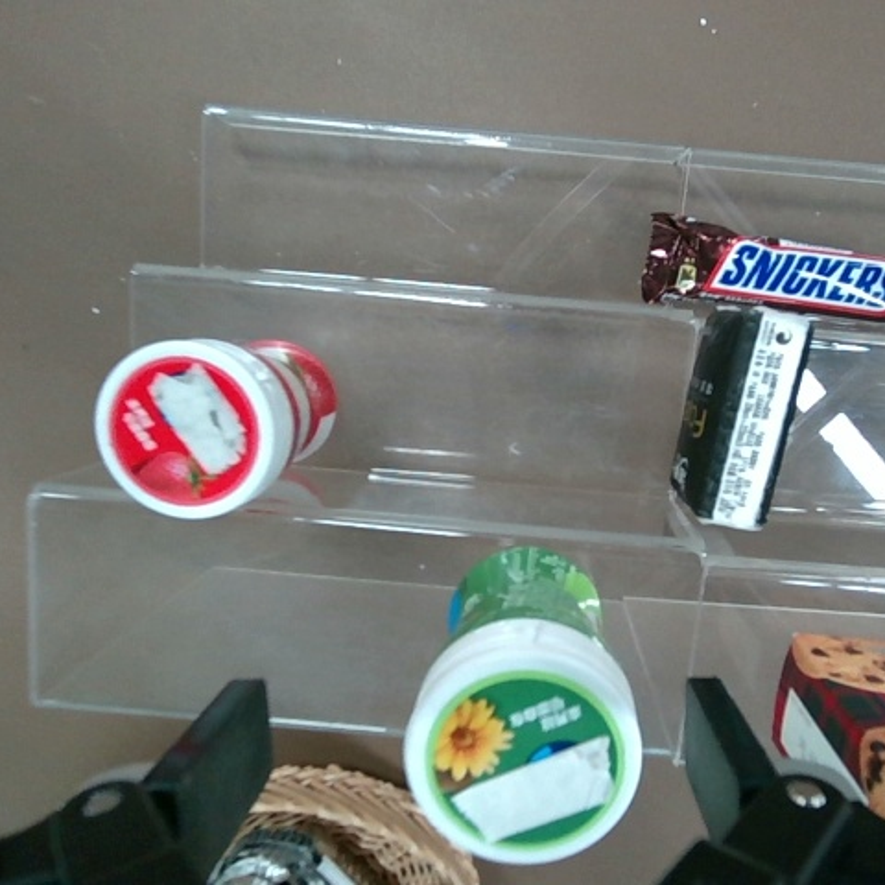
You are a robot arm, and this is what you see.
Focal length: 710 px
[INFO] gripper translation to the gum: right by 0.009m, down by 0.010m, forward by 0.004m
